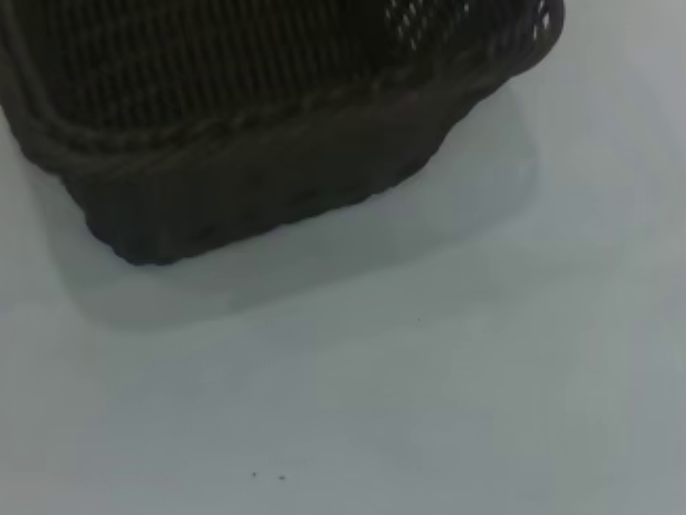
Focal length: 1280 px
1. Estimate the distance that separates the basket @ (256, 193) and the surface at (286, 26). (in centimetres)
Roughly 12.2cm in a straight line.
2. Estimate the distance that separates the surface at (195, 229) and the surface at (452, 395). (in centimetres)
Roughly 11.3cm in a straight line.
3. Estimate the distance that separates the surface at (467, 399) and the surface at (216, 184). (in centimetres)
Roughly 12.4cm in a straight line.
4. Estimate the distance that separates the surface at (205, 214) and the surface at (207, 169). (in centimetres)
Roughly 4.4cm in a straight line.
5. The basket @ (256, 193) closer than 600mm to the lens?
Yes.
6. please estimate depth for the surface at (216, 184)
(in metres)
Around 0.434m.
